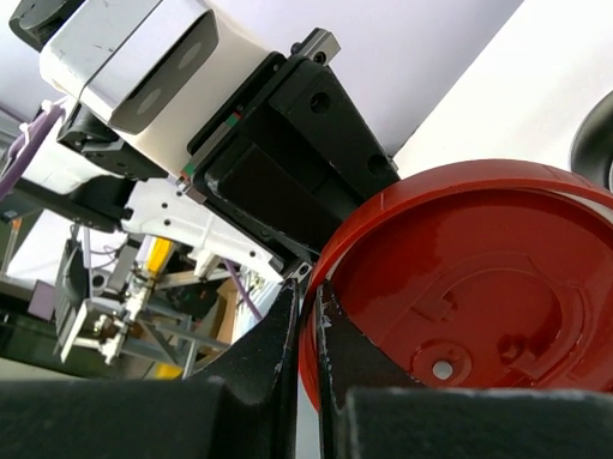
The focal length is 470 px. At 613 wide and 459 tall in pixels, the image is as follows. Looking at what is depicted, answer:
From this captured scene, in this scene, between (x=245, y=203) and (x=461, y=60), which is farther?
(x=461, y=60)

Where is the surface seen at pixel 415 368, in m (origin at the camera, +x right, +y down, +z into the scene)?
(0.037, 0.048, 0.161)

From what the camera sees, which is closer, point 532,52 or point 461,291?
point 461,291

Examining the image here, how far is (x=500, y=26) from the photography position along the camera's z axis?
688 mm

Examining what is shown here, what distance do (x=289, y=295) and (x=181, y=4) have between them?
0.084 metres

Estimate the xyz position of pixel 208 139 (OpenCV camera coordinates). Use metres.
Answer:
(-0.036, -0.033, 0.174)

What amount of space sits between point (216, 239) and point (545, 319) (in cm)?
43.0

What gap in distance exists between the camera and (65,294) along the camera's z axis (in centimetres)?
82.9

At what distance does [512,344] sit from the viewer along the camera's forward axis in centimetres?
15.5

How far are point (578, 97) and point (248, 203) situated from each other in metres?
0.428

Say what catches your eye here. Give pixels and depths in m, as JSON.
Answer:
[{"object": "lunch box bowl", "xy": [600, 128], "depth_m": 0.370}]

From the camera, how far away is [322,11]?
0.684 m

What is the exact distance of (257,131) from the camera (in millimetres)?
167

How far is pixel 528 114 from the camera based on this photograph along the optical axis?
0.511 meters

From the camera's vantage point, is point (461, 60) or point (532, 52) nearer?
point (532, 52)

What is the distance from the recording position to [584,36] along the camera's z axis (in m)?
0.476

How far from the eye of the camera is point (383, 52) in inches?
28.47

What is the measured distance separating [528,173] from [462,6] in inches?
25.90
